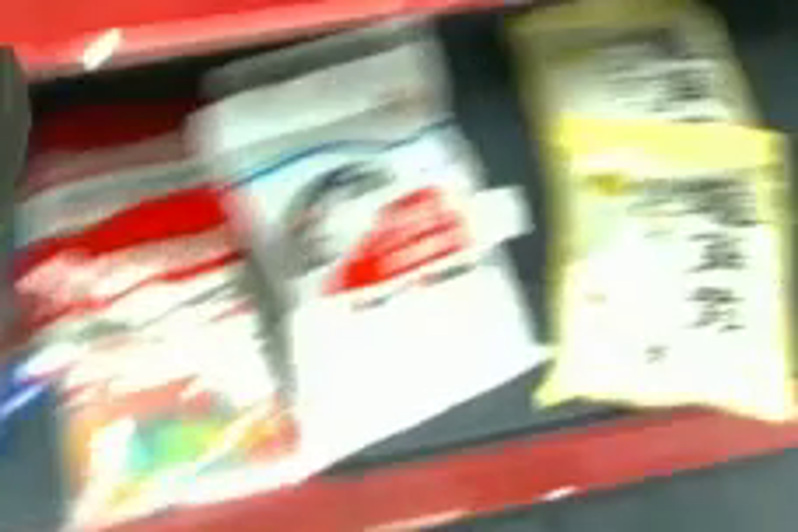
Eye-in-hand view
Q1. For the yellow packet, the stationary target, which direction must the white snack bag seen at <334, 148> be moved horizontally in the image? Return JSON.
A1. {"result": "right"}

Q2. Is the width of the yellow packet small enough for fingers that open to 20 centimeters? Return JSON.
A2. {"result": true}

